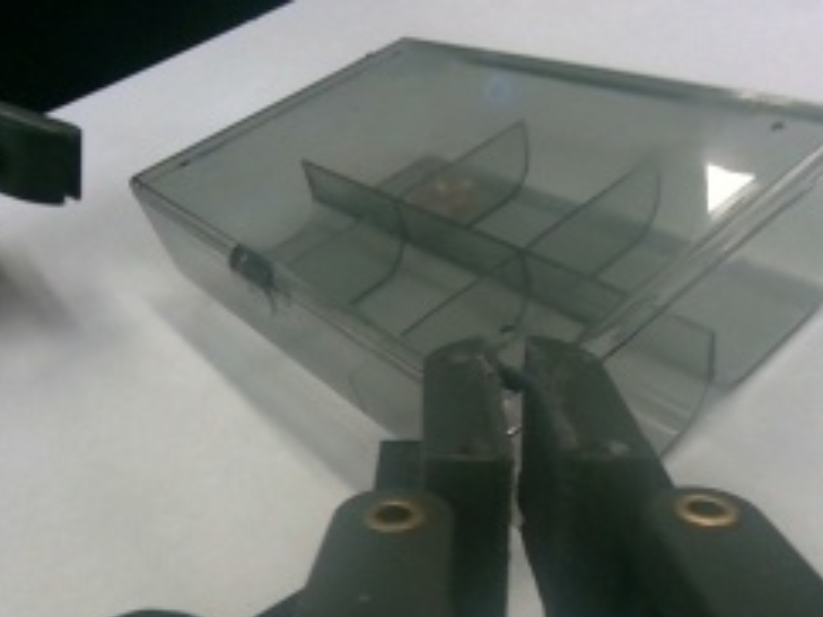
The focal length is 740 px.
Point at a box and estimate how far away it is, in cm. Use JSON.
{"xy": [475, 194], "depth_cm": 26.2}
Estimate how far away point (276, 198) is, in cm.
27.4
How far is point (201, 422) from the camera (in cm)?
22.3
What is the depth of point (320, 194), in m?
0.279
